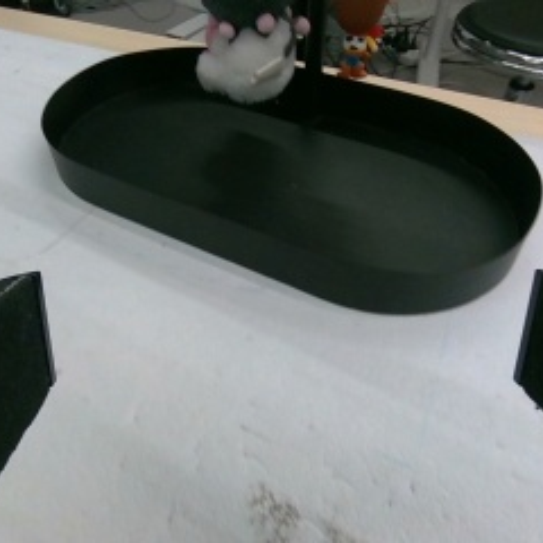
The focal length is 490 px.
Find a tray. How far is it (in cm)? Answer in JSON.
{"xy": [383, 290], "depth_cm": 21.7}
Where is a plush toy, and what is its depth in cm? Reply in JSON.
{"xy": [243, 57], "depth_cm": 28.9}
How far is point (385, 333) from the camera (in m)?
0.219
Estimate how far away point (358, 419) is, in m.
0.192
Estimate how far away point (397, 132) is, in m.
0.322
